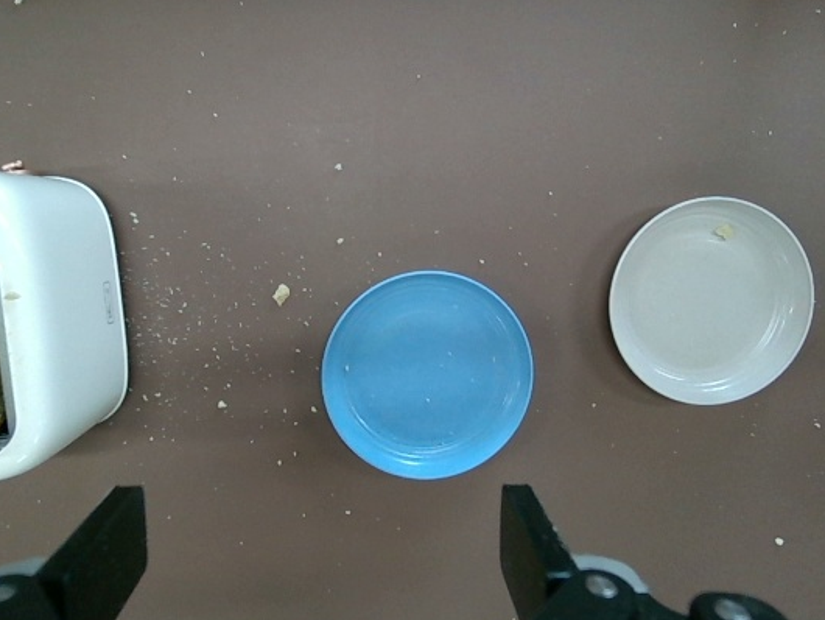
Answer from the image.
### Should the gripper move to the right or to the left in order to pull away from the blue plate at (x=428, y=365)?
Left.

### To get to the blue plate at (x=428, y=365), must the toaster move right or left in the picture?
Right.

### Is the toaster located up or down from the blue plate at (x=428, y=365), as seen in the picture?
Up.

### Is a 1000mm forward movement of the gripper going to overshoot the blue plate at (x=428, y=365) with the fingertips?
Yes.

